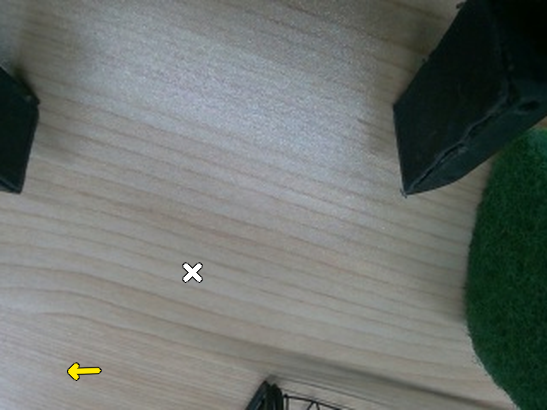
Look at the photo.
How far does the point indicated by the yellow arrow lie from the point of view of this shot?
5.3 inches
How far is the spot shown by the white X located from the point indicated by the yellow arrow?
2.6 inches
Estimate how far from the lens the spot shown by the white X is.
4.6 inches
